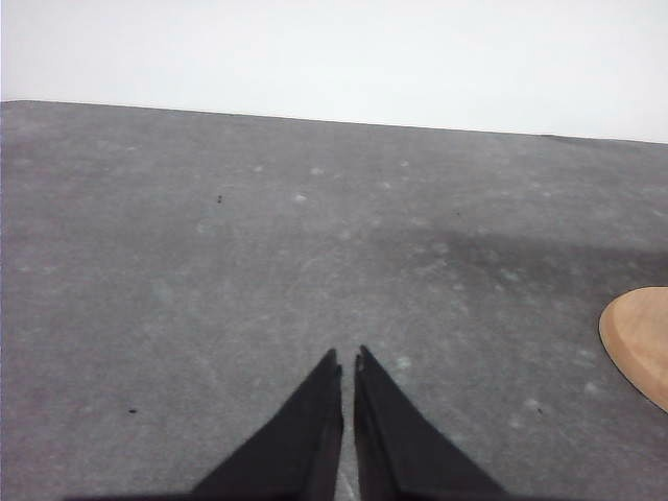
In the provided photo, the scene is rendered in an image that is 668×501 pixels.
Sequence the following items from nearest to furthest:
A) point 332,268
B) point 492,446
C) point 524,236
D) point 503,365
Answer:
point 492,446 → point 503,365 → point 332,268 → point 524,236

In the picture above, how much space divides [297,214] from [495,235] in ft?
0.622

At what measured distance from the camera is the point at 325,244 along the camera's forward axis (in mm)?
411

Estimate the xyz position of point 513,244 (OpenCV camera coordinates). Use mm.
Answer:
(153, -5, 441)

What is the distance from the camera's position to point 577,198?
549mm

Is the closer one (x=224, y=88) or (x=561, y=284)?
(x=561, y=284)

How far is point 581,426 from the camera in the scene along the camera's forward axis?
0.266 meters

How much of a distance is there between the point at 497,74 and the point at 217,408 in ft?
2.059

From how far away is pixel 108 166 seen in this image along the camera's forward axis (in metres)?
0.512

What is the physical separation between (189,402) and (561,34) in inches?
26.88

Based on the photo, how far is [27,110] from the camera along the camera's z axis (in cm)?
64.2

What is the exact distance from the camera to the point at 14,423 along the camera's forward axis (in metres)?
0.236

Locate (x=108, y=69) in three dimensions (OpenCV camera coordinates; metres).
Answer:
(-0.332, -0.250, 0.661)

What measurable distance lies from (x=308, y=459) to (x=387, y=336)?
24.2 cm

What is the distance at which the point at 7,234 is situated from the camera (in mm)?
381

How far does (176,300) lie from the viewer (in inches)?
12.98

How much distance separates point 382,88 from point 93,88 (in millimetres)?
411

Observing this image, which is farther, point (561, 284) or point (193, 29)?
point (193, 29)

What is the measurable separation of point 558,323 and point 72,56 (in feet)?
2.255

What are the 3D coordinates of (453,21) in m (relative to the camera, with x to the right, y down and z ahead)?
(0.145, -0.313, 0.654)

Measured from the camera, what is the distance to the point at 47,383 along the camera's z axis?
260 mm

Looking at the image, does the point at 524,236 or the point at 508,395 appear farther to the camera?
the point at 524,236

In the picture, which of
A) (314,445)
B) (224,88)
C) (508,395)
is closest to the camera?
(314,445)
